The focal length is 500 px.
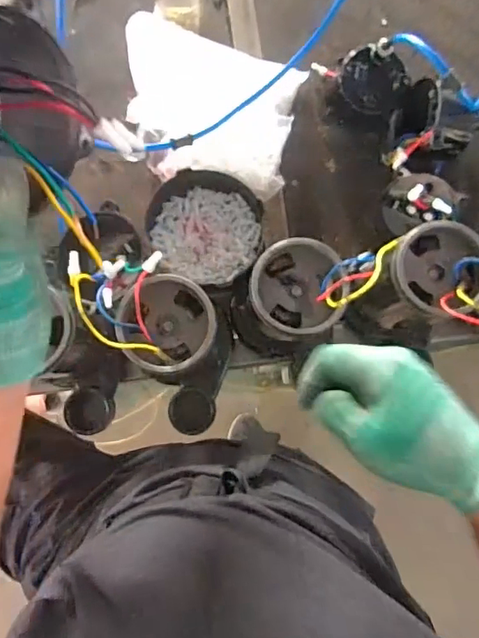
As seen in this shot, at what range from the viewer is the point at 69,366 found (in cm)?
57.2

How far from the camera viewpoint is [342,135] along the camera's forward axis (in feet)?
2.18

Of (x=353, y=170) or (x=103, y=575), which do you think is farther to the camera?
(x=353, y=170)

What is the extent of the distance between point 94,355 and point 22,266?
1.102 feet

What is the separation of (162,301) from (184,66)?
1.111 feet

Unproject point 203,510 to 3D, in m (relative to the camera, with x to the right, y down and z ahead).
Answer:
(-0.030, 0.149, 0.389)

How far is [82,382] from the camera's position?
1.914 ft

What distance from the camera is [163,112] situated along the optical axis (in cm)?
60.5

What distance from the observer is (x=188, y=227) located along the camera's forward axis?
63.8 centimetres

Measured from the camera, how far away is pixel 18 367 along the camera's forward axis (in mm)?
274

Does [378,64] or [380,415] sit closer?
[380,415]

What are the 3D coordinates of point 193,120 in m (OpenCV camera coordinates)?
(-0.060, -0.244, 0.609)

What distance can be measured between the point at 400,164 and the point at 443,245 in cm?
16.8

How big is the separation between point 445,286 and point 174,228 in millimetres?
328

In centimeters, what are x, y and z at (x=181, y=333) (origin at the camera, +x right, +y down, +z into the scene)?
(-5.7, 1.3, 46.9)

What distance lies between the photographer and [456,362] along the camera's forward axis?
63.65 inches

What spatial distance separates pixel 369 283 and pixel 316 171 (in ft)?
0.92

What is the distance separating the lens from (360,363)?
0.35 m

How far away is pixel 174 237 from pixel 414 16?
463 mm

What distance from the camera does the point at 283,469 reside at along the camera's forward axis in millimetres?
471
